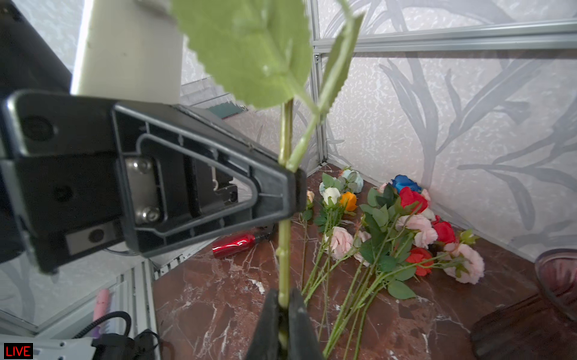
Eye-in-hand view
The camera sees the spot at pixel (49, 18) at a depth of 14.3 inches.
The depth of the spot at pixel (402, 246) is 17.4 inches.
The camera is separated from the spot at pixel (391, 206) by 19.6 inches.
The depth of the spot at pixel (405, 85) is 19.9 inches.
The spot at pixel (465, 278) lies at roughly 15.7 inches from the camera.
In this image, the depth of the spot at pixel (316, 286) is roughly 18.3 inches.
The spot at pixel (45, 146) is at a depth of 2.8 inches.
